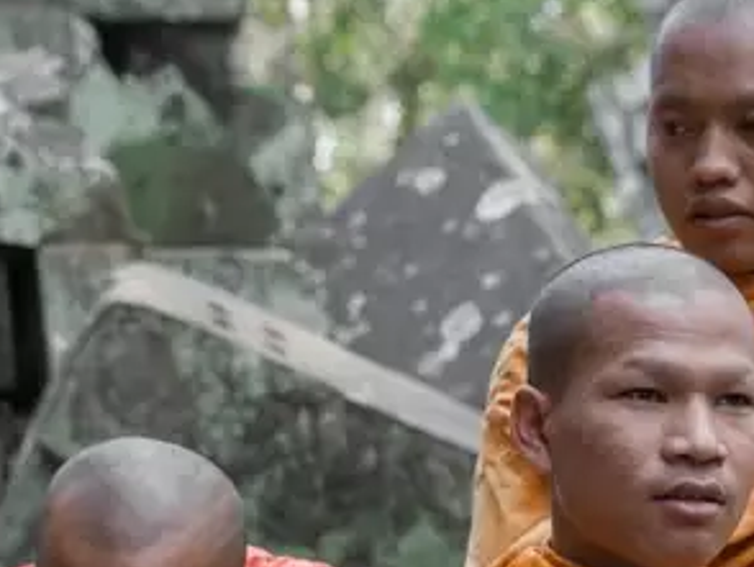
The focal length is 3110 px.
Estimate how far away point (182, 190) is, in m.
5.71
